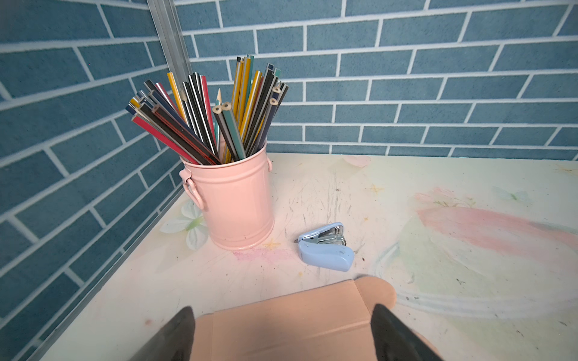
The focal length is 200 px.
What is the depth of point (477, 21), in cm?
31.6
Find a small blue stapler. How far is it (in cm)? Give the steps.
Position in the image: (325, 247)
Opposite edges: (302, 261), (346, 244)
Span in pixels = √((346 - 302)² + (261 - 244)²) = 47 px
Real span ≈ 5.2 cm
Distance from the camera = focal length × real span / span in pixels = 200 × 5.2 / 47 = 22.1 cm
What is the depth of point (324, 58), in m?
0.380
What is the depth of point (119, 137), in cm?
31.6
